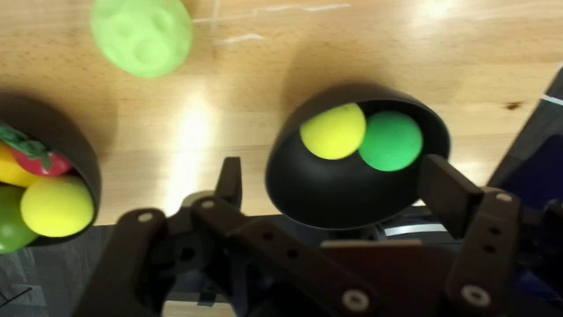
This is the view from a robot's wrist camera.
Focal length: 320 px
Between the yellow ball near (333, 132) and the black bowl near (343, 194), the greater distance from the camera belongs to the black bowl.
Between the green ball near (390, 141) and the light-green ball near (143, 37), the greater distance from the camera belongs to the green ball.
Between point (217, 175) and point (92, 197), the greater distance from the camera belongs to point (217, 175).
Between point (427, 16) and point (321, 213), the greater distance from the camera belongs to point (321, 213).
Between point (418, 22) and point (92, 131), the greater distance from the camera belongs to point (92, 131).
